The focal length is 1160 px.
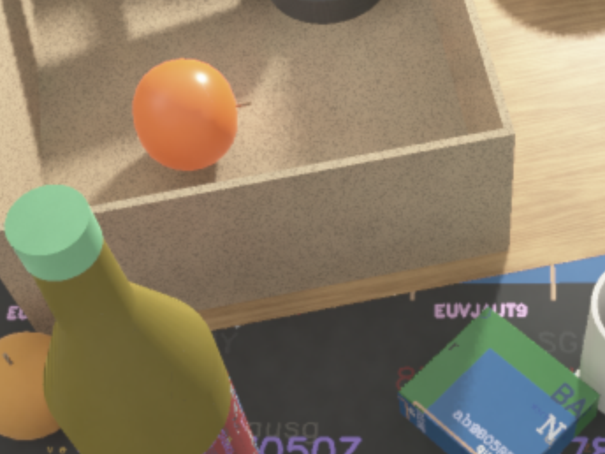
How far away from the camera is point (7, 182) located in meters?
0.718

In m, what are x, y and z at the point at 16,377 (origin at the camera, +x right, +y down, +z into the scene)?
(-0.160, 0.085, 0.664)

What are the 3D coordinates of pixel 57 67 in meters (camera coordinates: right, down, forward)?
(-0.177, -0.114, 0.865)

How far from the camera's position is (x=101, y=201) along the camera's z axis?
79.3 centimetres

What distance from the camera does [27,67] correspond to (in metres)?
0.833

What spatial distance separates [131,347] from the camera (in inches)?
18.32

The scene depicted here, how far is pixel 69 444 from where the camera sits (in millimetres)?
700

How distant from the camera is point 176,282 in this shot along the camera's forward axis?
710mm

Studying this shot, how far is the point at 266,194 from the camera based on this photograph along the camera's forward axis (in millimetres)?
650

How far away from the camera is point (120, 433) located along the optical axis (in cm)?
48.5

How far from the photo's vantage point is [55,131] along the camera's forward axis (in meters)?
0.832
